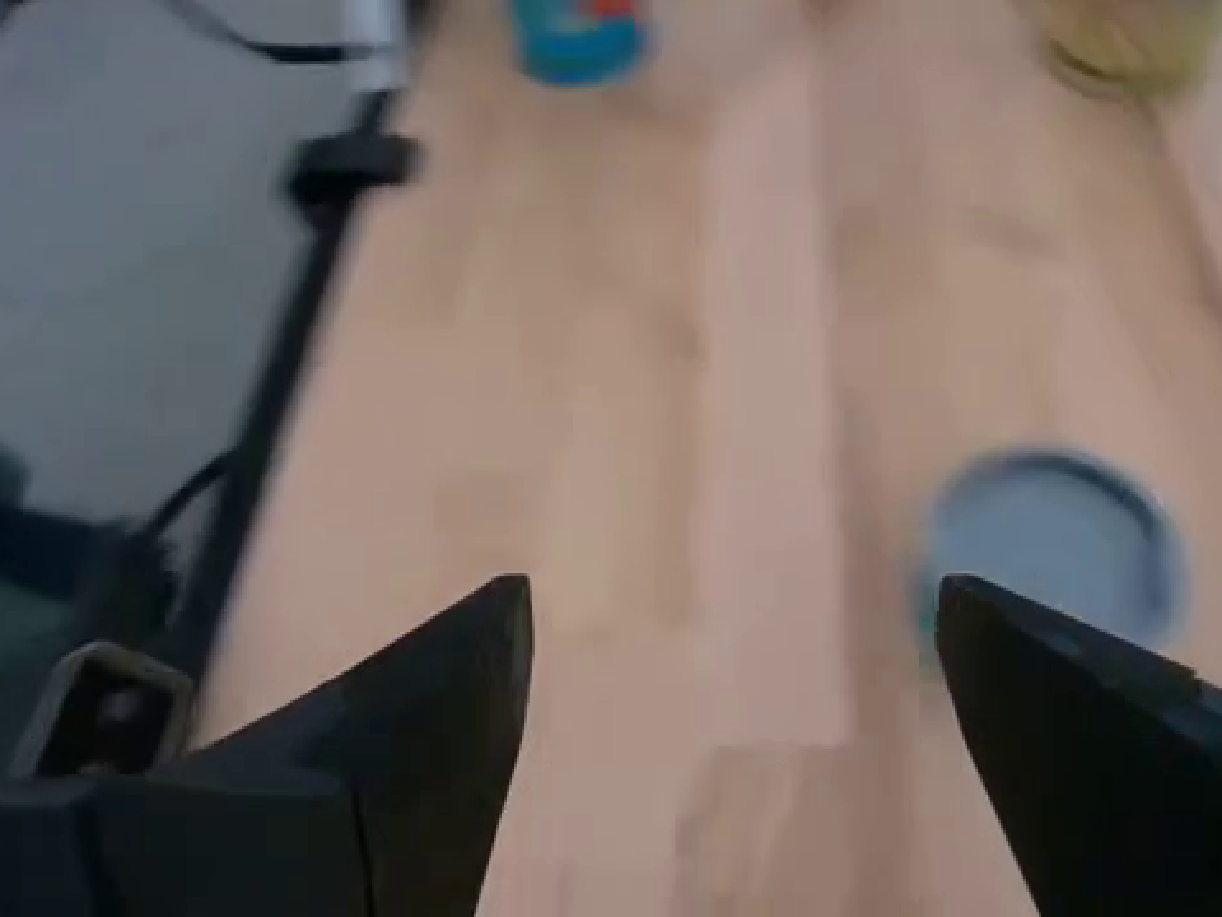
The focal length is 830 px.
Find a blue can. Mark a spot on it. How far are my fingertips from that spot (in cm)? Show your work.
Where the fingertips would meet: at (751, 604), depth: about 10.9 cm
Blue can: at (586, 42), depth: about 36.6 cm
Ahead = object depth - fingertip depth = 36.6 - 10.9 = 25.7 cm
Right of the fingertips: about -4.8 cm
Down from the fingertips: about -20.6 cm
Distance = sqrt(ahead^2 + right^2 + down^2) = sqrt(25.7^2 + (-4.8)^2 + (-20.6)^2) = 33.3 cm
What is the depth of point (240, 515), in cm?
28.1
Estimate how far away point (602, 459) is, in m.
0.28
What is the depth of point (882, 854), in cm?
21.0
